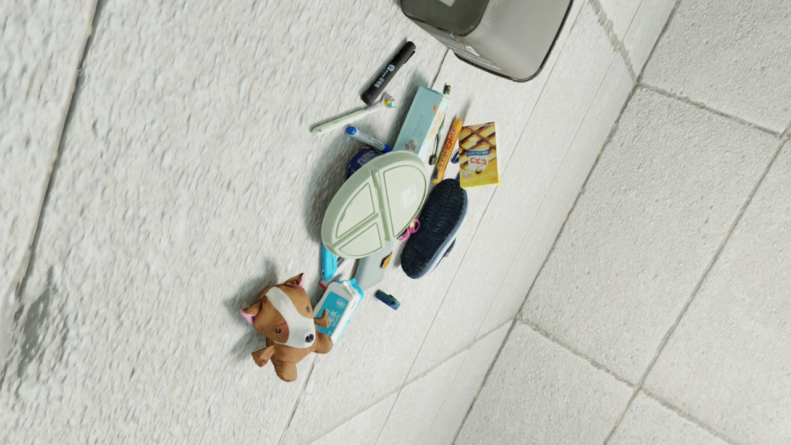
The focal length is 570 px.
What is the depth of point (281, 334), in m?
0.881
